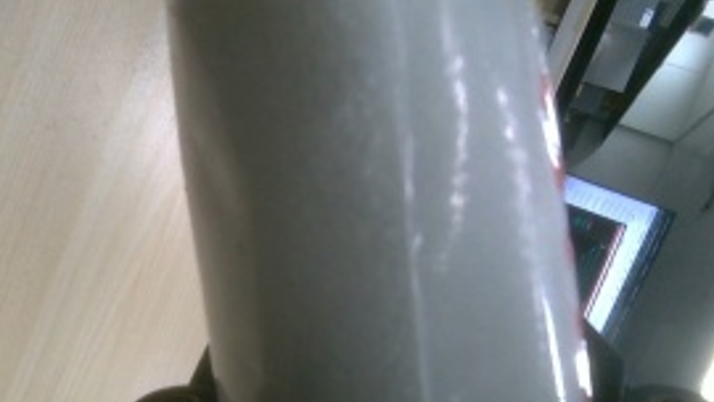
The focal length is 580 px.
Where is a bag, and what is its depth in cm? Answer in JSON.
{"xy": [400, 257], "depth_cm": 6.0}
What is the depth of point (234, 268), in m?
0.07
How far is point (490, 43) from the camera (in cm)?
6.4
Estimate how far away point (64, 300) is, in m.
0.28
